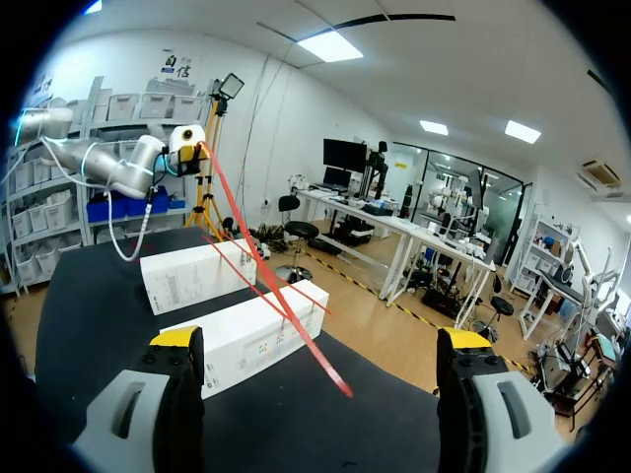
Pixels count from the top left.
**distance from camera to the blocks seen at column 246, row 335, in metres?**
0.24

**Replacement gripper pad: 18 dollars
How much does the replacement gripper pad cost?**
18 dollars

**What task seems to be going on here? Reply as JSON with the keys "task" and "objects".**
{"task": "apparently handling a red strip around white boxes on a table, together with another robot arm", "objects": ["red strip", "white boxes"]}

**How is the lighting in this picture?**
The room is brightly and evenly lit by ceiling panels.

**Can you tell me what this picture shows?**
It's a wide-angle view from your gripper over a dark table with two long white boxes and a red strip, with a robot arm, shelves and desks in the lab-like room behind.

